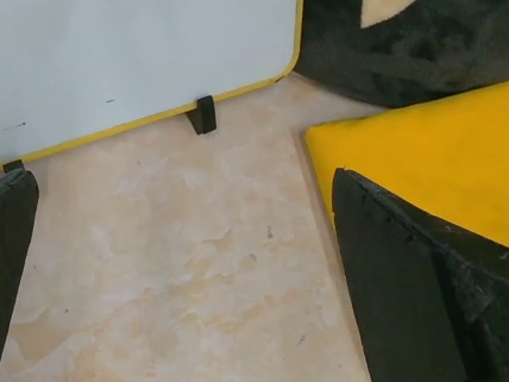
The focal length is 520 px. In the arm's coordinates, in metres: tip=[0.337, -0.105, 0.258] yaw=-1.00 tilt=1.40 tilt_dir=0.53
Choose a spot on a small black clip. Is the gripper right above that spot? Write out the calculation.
Small black clip: at (203, 113)
Where the gripper would land: (101, 317)
Offset right in the picture ≈ 0.067 m
Offset up in the picture ≈ 0.152 m
Picture right, in the arm's axes = (cos(yaw), sin(yaw)) = (cos(-1.00), sin(-1.00)) = (0.540, -0.841)
Picture up, in the arm's axes = (-sin(yaw), cos(yaw)) = (0.841, 0.540)
Move = offset right × picture right + offset up × picture up = 0.067 × (0.540, -0.841) + 0.152 × (0.841, 0.540) = (0.164, 0.026) m
New position = tip + move = (0.337, -0.105) + (0.164, 0.026) = (0.501, -0.079) m
Length of the move = √(0.164² + 0.026²) = 0.166 m
Lined up (within 0.02 m)? 0.166 ≥ 0.02, so no
